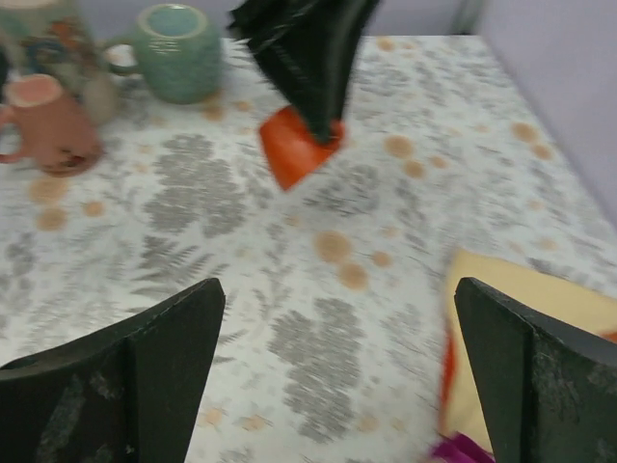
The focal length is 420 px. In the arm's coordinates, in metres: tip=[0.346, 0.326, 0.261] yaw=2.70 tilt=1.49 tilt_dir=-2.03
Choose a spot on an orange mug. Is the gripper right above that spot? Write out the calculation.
Orange mug: at (49, 118)
Where the gripper would land: (291, 426)
Offset right in the picture ≈ -0.252 m
Offset up in the picture ≈ 0.245 m
Picture right, in the arm's axes = (cos(yaw), sin(yaw)) = (cos(2.70), sin(2.70)) = (-0.904, 0.427)
Picture up, in the arm's axes = (-sin(yaw), cos(yaw)) = (-0.427, -0.904)
Move = offset right × picture right + offset up × picture up = -0.252 × (-0.904, 0.427) + 0.245 × (-0.427, -0.904) = (0.123, -0.329) m
Target = tip + move = (0.346, 0.326) + (0.123, -0.329) = (0.469, -0.003) m
Distance to move = √(0.123² + (-0.329)²) = 0.351 m
Lined up (within 0.02 m)? 0.351 ≥ 0.02, so no
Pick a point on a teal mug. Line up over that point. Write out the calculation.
Teal mug: at (174, 38)
Where the gripper would land: (291, 426)
Offset right in the picture ≈ -0.164 m
Offset up in the picture ≈ 0.376 m
Picture right, in the arm's axes = (cos(yaw), sin(yaw)) = (cos(2.70), sin(2.70)) = (-0.904, 0.427)
Picture up, in the arm's axes = (-sin(yaw), cos(yaw)) = (-0.427, -0.904)
Move = offset right × picture right + offset up × picture up = -0.164 × (-0.904, 0.427) + 0.376 × (-0.427, -0.904) = (-0.012, -0.410) m
Target = tip + move = (0.346, 0.326) + (-0.012, -0.410) = (0.334, -0.084) m
Distance to move = √((-0.012)² + (-0.410)²) = 0.410 m
Lined up already (within 0.02 m)? 0.410 ≥ 0.02, so no
